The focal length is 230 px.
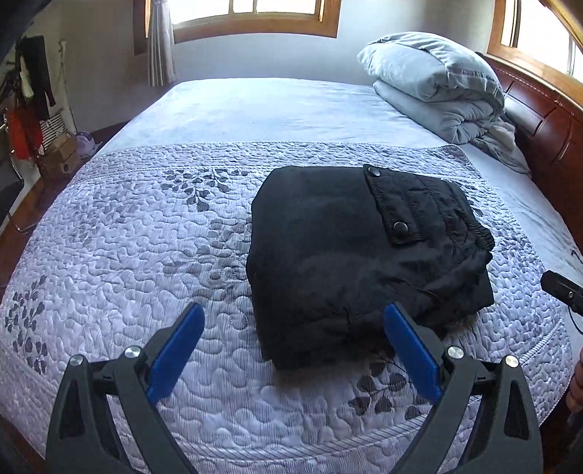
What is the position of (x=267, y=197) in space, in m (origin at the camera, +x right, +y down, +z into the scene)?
(-0.029, -0.047, 0.270)

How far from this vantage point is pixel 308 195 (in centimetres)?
25.6

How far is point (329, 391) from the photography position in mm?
195

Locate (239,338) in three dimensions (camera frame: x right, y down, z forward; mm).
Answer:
(-56, 108, 227)

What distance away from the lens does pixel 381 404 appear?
184 mm

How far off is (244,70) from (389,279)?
75.21 inches

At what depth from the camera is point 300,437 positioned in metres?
0.16

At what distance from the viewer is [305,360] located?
6.89 inches

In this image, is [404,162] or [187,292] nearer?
[187,292]

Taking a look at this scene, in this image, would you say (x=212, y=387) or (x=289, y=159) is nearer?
(x=212, y=387)

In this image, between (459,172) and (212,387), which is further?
(459,172)

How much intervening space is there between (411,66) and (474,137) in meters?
0.42

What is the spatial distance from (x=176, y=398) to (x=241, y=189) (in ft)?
1.15

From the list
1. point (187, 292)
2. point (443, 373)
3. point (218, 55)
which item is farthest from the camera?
point (218, 55)

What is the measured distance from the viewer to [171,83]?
139.9cm

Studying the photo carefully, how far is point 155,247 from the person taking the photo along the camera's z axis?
30.1cm

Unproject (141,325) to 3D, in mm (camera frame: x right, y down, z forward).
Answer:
(-179, 103, 218)

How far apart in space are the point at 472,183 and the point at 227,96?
3.270ft

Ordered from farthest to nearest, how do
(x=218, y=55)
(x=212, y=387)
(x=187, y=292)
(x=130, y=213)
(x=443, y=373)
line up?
(x=218, y=55) → (x=130, y=213) → (x=187, y=292) → (x=212, y=387) → (x=443, y=373)

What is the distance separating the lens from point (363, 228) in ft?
0.78

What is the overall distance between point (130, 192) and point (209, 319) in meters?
0.34

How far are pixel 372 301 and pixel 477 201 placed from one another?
0.51m

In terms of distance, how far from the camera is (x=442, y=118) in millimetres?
698
